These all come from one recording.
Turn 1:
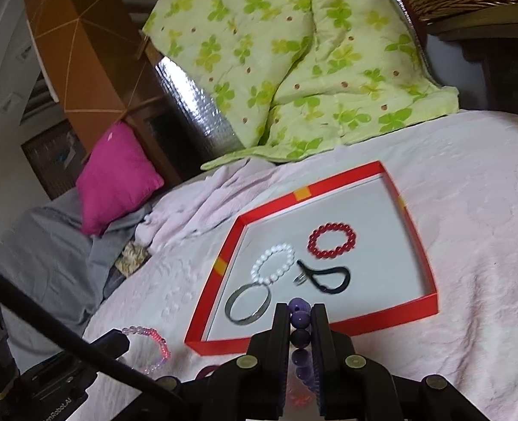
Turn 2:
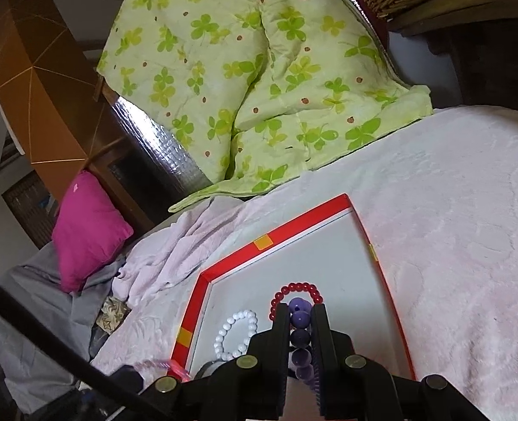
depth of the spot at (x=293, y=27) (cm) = 68.5
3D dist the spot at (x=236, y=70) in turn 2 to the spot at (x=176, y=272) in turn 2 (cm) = 61.5
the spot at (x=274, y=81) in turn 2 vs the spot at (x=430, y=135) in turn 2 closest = spot at (x=430, y=135) in turn 2
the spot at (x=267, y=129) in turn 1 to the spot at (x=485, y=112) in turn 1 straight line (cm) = 72.0
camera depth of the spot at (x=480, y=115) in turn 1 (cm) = 40.7
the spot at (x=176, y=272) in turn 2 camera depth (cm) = 59.4
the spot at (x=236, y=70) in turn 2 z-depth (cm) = 74.7
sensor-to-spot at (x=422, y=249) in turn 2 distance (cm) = 22.1
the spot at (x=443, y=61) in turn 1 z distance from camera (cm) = 67.6
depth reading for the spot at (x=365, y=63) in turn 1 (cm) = 68.8
